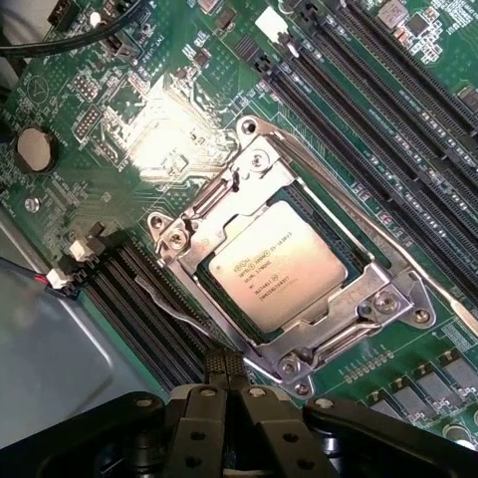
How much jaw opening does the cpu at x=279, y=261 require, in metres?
about 0.041 metres
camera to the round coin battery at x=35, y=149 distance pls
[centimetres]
about 18.0 centimetres
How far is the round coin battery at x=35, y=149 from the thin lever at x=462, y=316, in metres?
about 0.186 metres
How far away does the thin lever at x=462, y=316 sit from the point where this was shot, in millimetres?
about 134 millimetres
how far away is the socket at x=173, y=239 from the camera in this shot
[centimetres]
about 16.3 centimetres
